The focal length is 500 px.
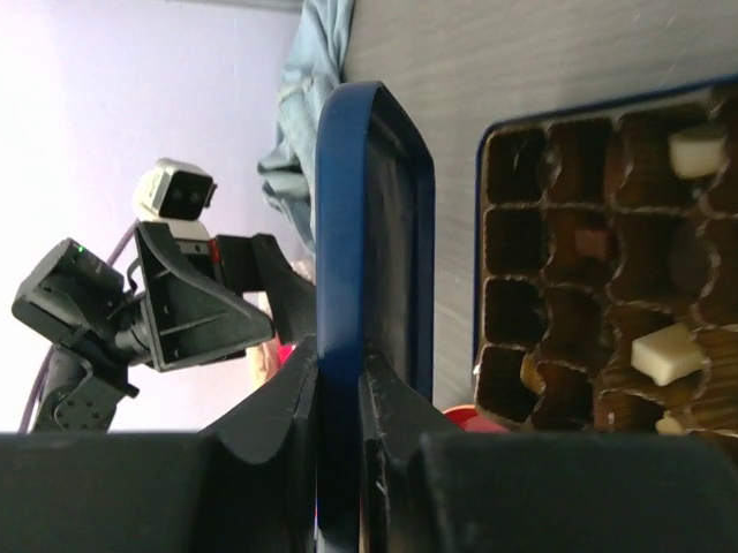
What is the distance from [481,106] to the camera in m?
0.390

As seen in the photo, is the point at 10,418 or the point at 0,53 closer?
the point at 0,53

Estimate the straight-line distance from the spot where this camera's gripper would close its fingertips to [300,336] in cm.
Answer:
25.5

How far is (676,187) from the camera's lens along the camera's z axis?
23.1cm

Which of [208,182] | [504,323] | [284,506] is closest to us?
[284,506]

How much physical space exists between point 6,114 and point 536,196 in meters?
0.696

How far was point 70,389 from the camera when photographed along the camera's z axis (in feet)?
1.294

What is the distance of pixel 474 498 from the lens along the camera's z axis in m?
0.032

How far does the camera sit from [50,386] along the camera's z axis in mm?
392

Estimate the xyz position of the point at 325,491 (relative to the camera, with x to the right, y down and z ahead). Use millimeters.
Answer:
(-10, 49, 111)

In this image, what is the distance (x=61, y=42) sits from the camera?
2.118 feet

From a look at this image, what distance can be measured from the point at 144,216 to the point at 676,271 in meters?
0.345

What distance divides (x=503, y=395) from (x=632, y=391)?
0.096 metres

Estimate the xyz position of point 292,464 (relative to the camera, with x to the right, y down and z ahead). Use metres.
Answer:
(-0.011, 0.026, 0.069)

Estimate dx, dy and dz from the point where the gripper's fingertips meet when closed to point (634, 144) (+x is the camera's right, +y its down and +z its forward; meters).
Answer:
(0.130, -0.080, 0.082)

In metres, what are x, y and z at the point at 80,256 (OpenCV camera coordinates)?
(-0.223, -0.016, 0.374)

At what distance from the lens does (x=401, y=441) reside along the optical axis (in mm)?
71

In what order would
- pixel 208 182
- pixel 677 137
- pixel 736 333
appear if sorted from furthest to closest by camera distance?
pixel 208 182 > pixel 677 137 > pixel 736 333

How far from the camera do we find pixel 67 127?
2.210ft

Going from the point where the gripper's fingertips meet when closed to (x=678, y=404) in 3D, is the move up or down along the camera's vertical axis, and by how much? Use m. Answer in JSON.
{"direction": "down", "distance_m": 0.036}

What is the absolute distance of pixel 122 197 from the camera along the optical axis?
72.8 cm

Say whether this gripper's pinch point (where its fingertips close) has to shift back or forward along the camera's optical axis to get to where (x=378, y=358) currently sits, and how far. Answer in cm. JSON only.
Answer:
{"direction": "back", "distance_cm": 3.2}

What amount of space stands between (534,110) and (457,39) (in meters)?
0.116

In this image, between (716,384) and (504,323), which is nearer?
(716,384)

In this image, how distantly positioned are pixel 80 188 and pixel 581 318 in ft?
2.285

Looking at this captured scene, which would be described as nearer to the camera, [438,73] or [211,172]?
[438,73]

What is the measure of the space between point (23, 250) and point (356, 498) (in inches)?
30.04
